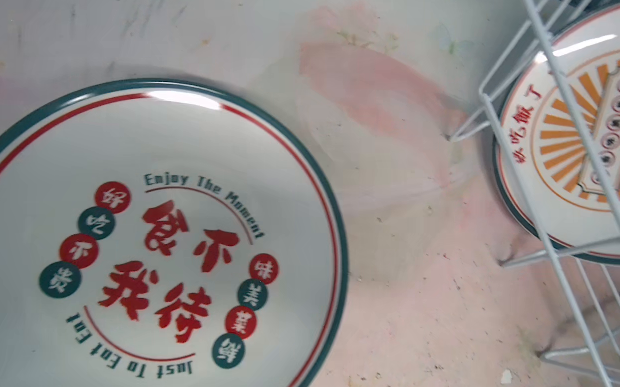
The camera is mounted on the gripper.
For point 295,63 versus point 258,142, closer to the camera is point 258,142.
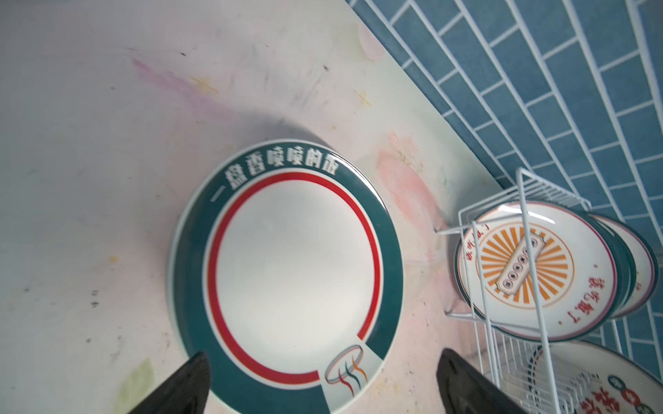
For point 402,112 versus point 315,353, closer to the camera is point 315,353.
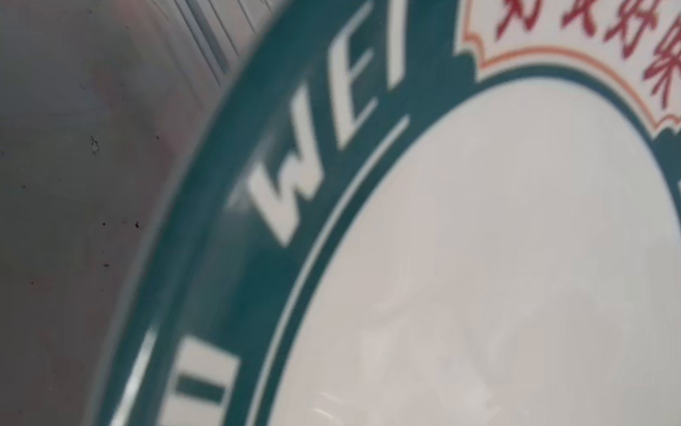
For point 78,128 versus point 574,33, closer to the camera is point 574,33.
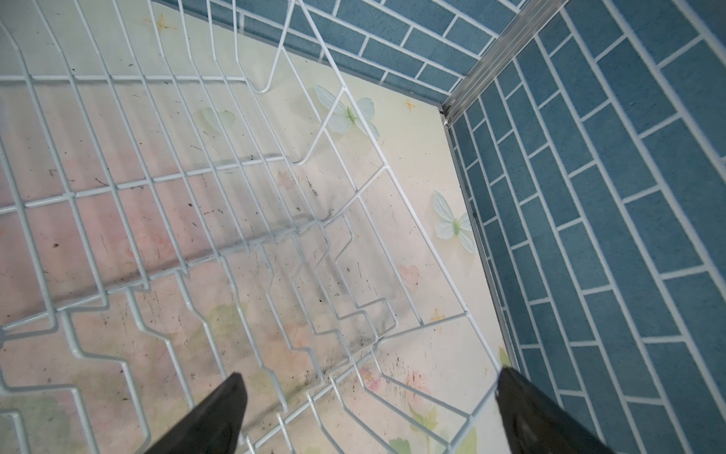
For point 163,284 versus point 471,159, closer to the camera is point 163,284.
